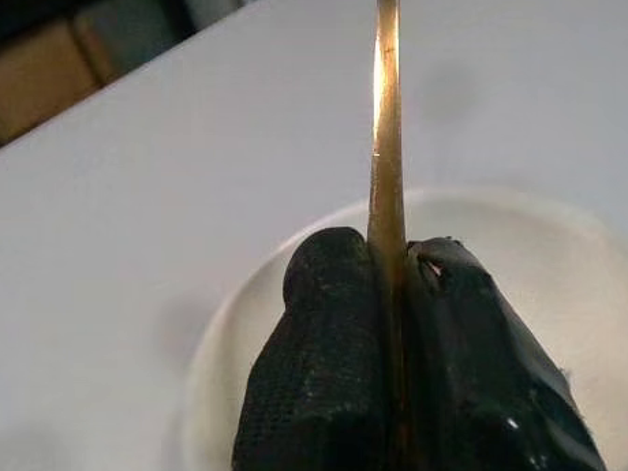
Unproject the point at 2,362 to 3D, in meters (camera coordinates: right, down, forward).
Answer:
(-0.163, 0.066, 0.300)

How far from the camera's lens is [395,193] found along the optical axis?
10.1cm

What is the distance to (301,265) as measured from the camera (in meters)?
0.09

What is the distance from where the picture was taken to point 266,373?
0.215ft

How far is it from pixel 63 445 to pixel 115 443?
0.086 ft

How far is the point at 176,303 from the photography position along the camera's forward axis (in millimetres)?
297

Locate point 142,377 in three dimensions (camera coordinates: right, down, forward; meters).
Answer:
(-0.079, 0.065, 0.263)

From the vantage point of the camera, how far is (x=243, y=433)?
0.204 feet

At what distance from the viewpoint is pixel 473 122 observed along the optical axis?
1.147ft

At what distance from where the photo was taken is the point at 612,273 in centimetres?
18.8

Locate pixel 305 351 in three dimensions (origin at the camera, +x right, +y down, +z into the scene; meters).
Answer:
(-0.001, 0.013, 0.064)

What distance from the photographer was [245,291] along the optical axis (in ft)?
0.70

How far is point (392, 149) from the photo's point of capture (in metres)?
0.10

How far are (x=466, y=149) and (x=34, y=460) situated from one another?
0.27m

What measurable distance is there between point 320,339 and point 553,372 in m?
0.03
